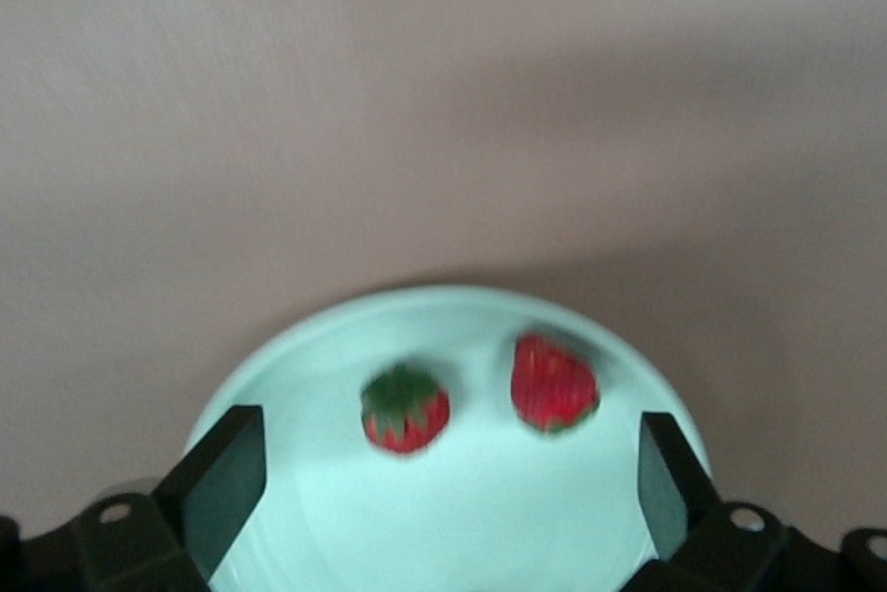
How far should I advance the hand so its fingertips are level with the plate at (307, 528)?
3 inches

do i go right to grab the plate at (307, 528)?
no

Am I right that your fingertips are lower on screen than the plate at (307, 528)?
no

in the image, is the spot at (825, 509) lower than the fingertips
yes

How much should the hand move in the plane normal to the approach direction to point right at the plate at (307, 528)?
left: 3 inches, then down: 3 inches

